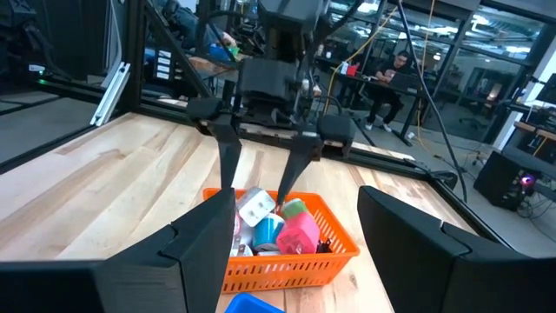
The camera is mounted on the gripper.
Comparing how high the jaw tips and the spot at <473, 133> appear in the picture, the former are lower.
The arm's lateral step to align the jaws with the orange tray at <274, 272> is 1.2 cm to the left.
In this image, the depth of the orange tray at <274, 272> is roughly 27.7 cm.
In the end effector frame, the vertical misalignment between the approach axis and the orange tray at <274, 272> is 15.0 cm down.
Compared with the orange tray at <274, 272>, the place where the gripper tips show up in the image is higher.
